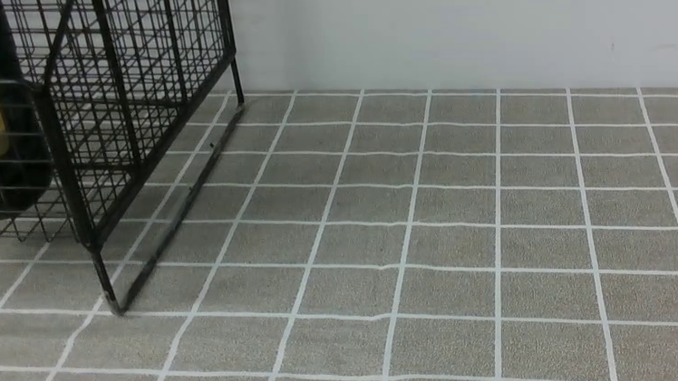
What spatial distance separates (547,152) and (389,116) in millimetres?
117

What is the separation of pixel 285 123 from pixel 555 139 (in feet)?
0.60

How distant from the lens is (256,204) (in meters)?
0.49

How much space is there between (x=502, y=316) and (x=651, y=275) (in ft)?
0.26

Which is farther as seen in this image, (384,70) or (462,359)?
(384,70)

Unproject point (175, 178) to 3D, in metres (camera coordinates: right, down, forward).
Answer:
(-0.101, -0.007, 0.522)

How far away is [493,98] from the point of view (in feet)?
1.88

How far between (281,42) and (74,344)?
28.2 cm

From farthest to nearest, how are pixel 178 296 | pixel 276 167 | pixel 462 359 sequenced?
1. pixel 276 167
2. pixel 178 296
3. pixel 462 359

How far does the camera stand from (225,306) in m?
0.41

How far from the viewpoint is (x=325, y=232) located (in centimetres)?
45.6

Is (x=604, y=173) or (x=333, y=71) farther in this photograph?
(x=333, y=71)

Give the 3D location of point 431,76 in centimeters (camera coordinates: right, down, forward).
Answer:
(6.7, -8.3, 59.6)

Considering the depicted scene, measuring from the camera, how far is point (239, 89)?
2.000 feet

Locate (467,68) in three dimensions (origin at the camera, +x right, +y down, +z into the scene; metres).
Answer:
(0.092, -0.088, 0.588)

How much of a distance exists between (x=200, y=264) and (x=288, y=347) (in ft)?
0.29

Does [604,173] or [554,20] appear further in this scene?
[554,20]

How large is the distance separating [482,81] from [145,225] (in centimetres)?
25.9

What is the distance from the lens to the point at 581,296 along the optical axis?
386 mm

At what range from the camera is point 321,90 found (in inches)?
23.95

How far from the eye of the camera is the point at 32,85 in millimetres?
349

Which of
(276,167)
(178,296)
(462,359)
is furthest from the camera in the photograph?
(276,167)

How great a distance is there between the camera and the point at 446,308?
0.39 metres
